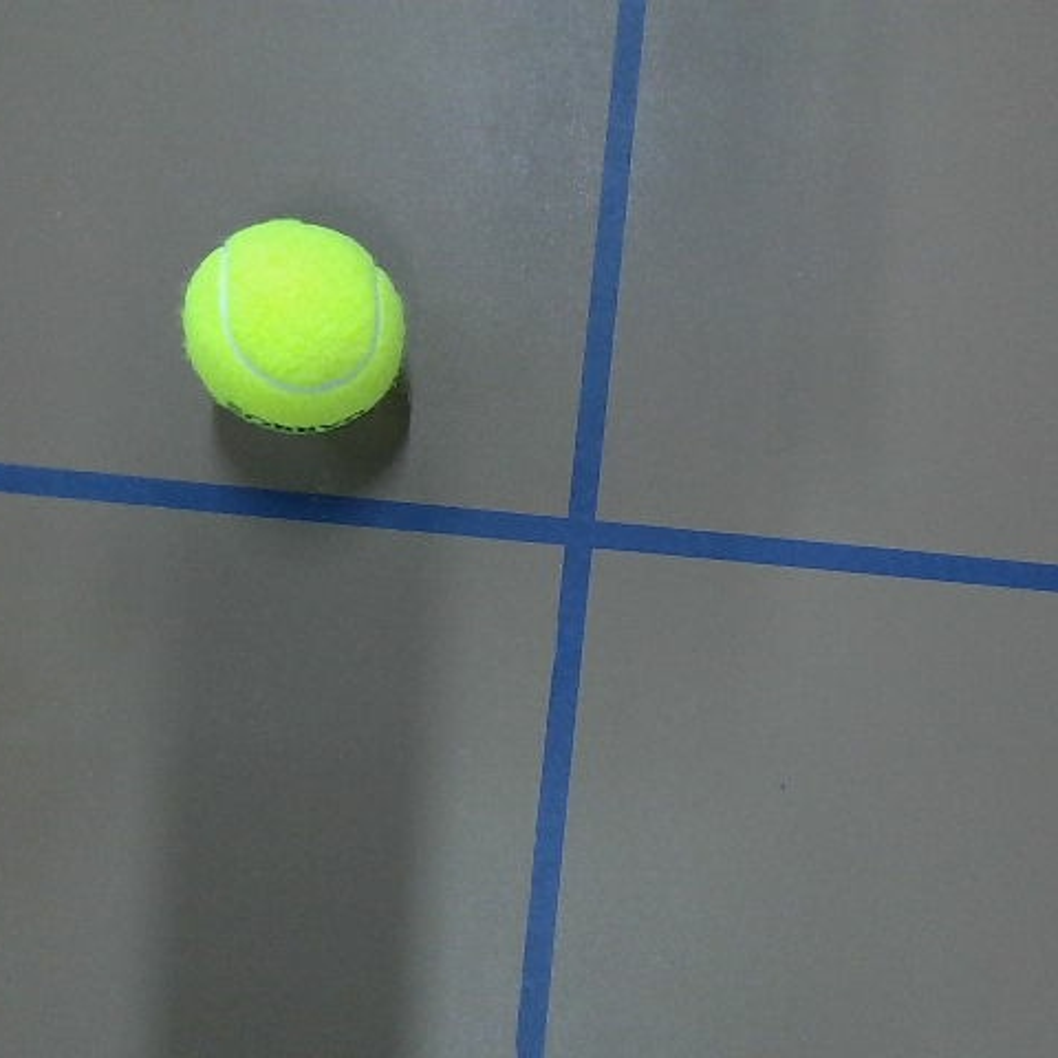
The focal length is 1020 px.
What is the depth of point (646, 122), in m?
0.379
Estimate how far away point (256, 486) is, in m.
0.364
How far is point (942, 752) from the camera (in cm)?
37.1
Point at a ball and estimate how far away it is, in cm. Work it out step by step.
Pixel: (292, 318)
Opposite edges: (184, 325), (404, 325)
Apparent size = 404 - 184 = 220 px
Real size ≈ 6.6 cm
Distance from the camera = focal length × real size / apparent size = 1020 × 6.6 / 220 = 30.6 cm
